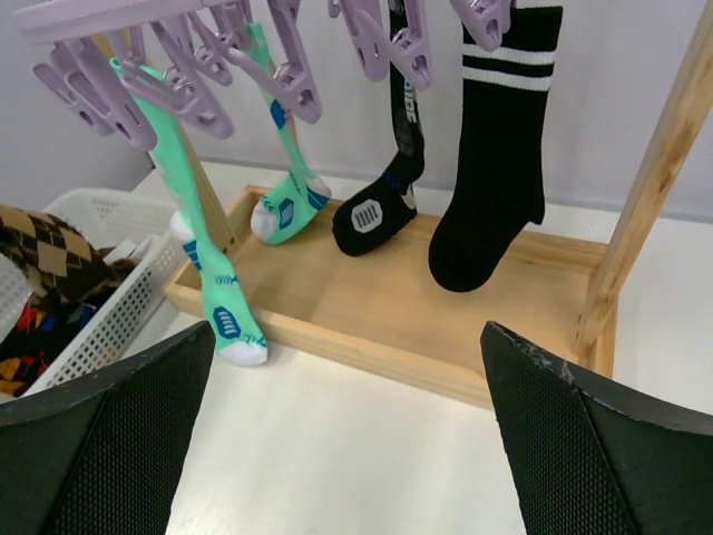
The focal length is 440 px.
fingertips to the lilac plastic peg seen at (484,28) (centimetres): 21.7
